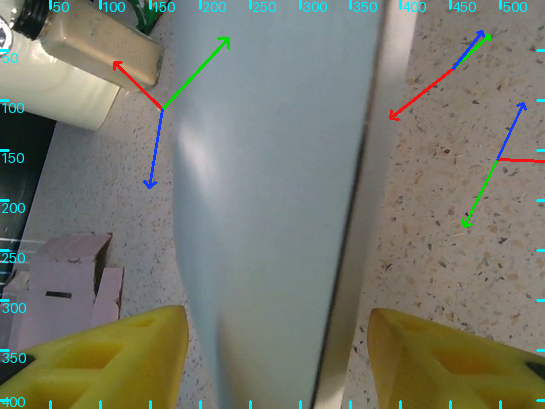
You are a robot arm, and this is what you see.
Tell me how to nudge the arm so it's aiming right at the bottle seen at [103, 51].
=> left: 143 millimeters, up: 62 millimeters
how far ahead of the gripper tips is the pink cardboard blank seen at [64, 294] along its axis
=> roughly 172 millimeters
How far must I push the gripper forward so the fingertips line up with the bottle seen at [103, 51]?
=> roughly 224 millimeters
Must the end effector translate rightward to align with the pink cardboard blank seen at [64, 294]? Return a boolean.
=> false
